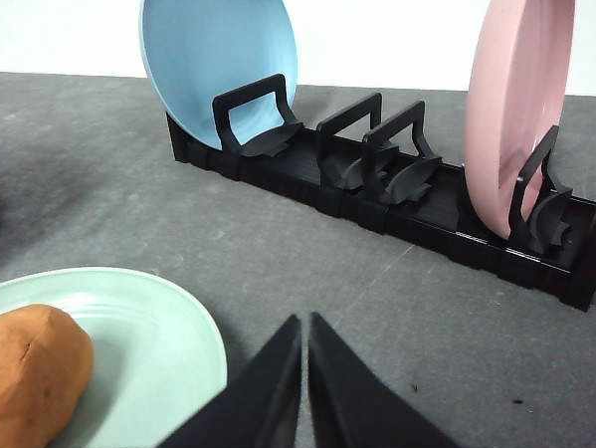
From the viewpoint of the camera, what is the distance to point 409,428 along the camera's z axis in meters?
0.07

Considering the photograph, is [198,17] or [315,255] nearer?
[315,255]

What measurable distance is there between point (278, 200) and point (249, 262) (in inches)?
3.65

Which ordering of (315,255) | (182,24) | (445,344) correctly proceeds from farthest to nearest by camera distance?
(182,24) > (315,255) > (445,344)

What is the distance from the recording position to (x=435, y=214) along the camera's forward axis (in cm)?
38.4

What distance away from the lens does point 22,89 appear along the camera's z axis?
71.9 centimetres

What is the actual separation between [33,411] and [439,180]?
0.36 meters

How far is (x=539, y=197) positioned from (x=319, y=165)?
0.601ft

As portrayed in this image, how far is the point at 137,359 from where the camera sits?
260 millimetres

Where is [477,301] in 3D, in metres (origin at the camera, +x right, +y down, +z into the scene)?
(0.120, 0.052, 0.302)

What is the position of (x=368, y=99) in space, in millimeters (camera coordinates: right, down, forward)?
(65, -116, 416)

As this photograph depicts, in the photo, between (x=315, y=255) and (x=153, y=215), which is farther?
(x=153, y=215)

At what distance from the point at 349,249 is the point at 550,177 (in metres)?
0.18

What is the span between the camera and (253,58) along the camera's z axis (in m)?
0.50

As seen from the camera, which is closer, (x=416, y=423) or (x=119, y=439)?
(x=416, y=423)

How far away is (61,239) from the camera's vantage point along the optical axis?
371 mm

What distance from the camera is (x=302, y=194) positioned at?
0.40 m

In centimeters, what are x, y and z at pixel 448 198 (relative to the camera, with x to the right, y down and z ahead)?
(13.6, -2.3, 40.6)

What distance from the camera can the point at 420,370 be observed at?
256mm

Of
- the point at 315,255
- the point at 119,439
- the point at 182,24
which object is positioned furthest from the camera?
the point at 182,24

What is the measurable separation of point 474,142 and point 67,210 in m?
0.34

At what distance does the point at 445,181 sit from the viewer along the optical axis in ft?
1.39

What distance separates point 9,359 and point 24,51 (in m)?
0.78
